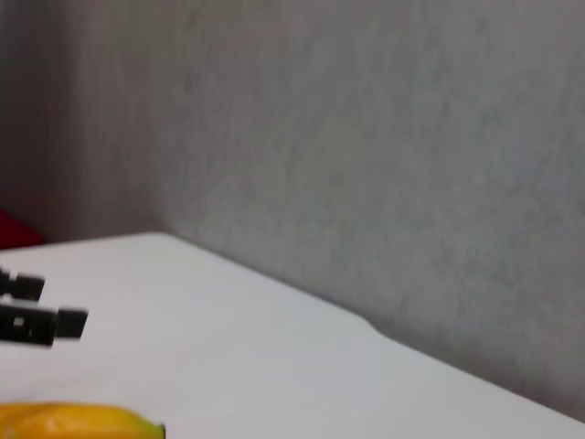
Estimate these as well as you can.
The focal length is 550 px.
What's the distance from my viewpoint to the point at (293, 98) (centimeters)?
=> Its depth is about 73.9 cm.
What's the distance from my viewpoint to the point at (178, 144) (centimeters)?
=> Its depth is about 91.1 cm.
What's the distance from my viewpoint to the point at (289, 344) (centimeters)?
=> Its depth is about 58.9 cm.
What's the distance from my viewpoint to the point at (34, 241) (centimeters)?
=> Its depth is about 123.6 cm.
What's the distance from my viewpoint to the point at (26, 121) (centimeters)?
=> Its depth is about 125.5 cm.
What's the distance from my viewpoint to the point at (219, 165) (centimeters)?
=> Its depth is about 85.1 cm.
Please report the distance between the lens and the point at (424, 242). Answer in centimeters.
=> I'd say 63.4 cm.
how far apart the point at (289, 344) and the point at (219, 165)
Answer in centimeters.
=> 35.8 cm or so.
